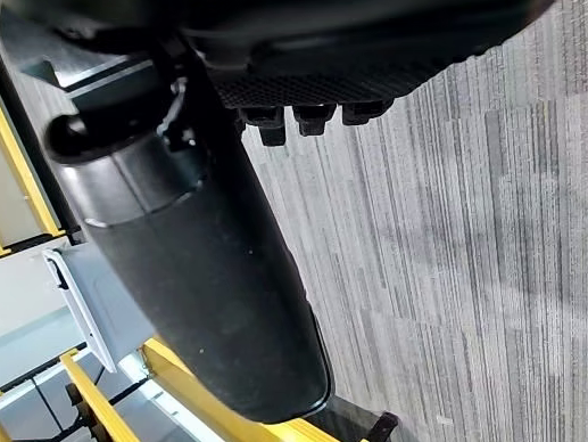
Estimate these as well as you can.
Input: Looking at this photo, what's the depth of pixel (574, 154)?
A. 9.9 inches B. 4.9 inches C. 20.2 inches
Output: C
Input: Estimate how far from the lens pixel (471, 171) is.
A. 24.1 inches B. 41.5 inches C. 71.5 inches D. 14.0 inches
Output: A
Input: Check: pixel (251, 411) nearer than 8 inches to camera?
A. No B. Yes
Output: B
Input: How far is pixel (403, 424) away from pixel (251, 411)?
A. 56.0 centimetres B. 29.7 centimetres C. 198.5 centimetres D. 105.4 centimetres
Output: D
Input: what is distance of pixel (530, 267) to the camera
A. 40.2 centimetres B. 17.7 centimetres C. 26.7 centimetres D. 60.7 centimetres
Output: D
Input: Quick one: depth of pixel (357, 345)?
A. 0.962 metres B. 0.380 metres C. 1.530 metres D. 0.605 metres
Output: A
